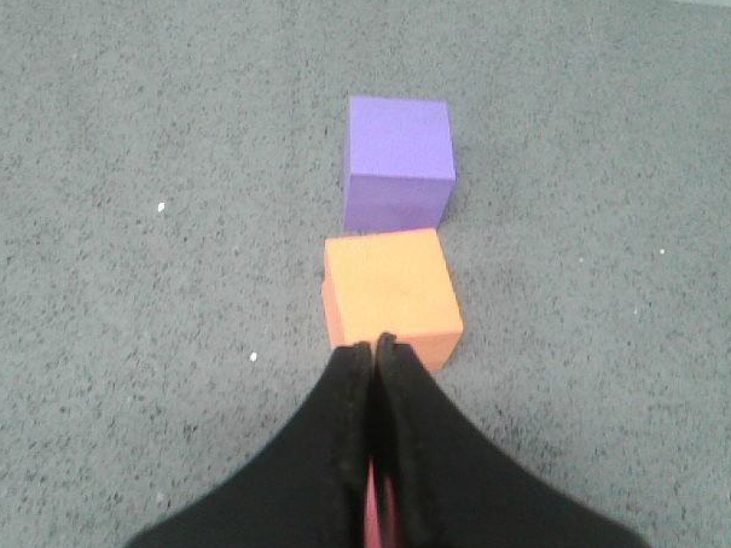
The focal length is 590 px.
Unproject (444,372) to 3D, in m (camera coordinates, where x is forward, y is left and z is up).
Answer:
(0.342, -0.045, -0.056)

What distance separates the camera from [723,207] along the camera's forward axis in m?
0.424

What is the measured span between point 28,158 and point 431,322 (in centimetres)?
28.4

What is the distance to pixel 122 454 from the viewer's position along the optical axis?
303mm

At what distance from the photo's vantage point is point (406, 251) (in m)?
0.306

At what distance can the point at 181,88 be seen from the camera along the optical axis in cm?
42.7

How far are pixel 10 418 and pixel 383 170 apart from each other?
231mm

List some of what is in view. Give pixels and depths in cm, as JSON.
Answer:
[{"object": "purple cube", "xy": [398, 159], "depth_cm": 33.6}, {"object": "orange cube", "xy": [390, 292], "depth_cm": 29.3}]

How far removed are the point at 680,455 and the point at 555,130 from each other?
23.8cm

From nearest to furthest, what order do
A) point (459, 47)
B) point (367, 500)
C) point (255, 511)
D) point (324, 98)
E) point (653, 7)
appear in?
point (255, 511)
point (367, 500)
point (324, 98)
point (459, 47)
point (653, 7)

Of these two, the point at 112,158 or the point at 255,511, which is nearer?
the point at 255,511

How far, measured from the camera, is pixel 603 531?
0.204 feet

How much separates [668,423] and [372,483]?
11.55 inches

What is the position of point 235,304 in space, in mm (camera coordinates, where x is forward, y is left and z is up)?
(349, 76, -18)

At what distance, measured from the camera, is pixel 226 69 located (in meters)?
0.441

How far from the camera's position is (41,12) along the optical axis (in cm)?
44.9

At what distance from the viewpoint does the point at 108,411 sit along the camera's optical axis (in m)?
0.313

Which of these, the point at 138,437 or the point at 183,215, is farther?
the point at 183,215
